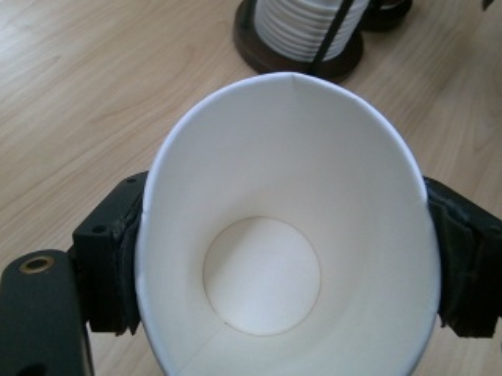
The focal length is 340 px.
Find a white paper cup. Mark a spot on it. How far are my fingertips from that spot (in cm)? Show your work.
Where the fingertips would meet: at (270, 210), depth: about 11.4 cm
White paper cup: at (289, 263), depth: about 14.1 cm
Forward = object depth - fingertip depth = 14.1 - 11.4 = 2.7 cm
Right of the fingertips: about 1.0 cm
Down from the fingertips: about 2.4 cm
Distance = sqrt(forward^2 + right^2 + down^2) = sqrt(2.7^2 + 1.0^2 + 2.4^2) = 3.7 cm
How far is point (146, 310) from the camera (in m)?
0.07
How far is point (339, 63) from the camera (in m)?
0.26
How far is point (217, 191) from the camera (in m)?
0.12
